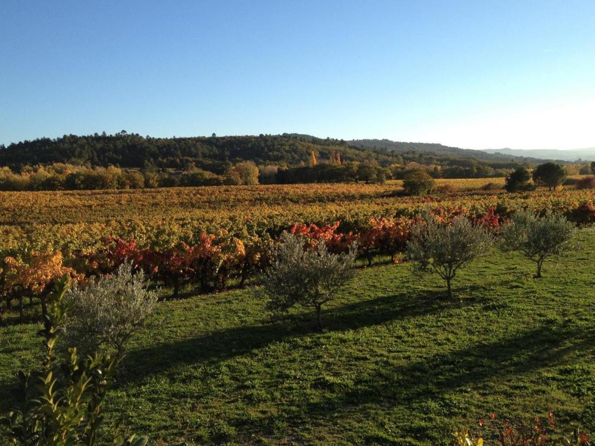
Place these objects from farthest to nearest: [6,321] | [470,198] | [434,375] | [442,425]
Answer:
1. [470,198]
2. [6,321]
3. [434,375]
4. [442,425]

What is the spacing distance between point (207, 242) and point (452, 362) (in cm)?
1305

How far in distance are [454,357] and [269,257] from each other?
12.9 metres

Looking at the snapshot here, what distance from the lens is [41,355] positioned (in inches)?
490

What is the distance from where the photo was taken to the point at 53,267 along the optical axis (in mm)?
16320

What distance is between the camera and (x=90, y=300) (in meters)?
9.47

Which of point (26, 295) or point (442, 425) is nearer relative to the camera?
point (442, 425)

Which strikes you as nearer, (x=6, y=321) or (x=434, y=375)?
(x=434, y=375)

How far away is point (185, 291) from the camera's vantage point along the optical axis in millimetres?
20410

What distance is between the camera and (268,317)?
14.7 m

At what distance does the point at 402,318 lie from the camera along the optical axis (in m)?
13.8

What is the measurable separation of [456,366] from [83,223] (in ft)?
128

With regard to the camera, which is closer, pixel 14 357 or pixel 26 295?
pixel 14 357

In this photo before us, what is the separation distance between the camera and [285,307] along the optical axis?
1285 centimetres

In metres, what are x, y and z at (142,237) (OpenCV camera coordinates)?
(-8.95, 0.86, 23.67)

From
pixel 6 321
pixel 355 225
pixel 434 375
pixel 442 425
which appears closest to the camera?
pixel 442 425

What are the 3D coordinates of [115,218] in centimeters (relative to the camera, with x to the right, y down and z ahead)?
(-2006, -47, 4525)

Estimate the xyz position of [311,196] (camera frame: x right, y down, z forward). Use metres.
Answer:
(2.15, -4.19, 63.87)

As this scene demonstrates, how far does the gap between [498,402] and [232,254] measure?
14.1 m

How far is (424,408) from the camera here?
319 inches

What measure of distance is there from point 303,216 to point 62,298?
105 feet

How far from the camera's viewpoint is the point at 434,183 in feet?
223

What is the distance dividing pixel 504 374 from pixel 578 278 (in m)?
10.7
